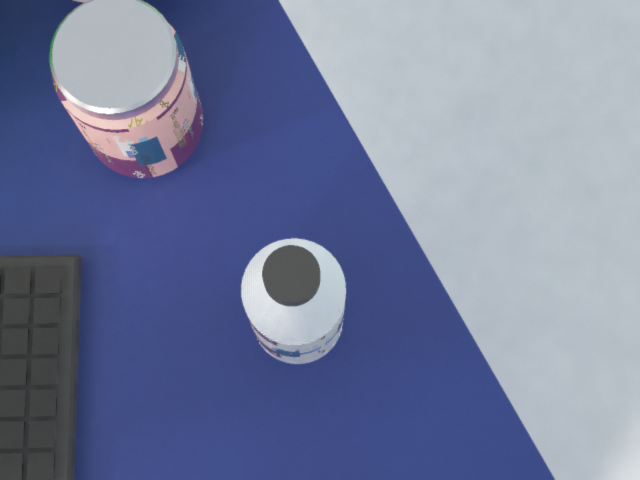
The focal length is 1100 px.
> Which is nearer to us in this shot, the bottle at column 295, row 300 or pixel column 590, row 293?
bottle at column 295, row 300
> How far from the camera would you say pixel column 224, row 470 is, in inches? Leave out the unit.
26.7
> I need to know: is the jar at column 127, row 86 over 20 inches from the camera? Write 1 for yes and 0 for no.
1
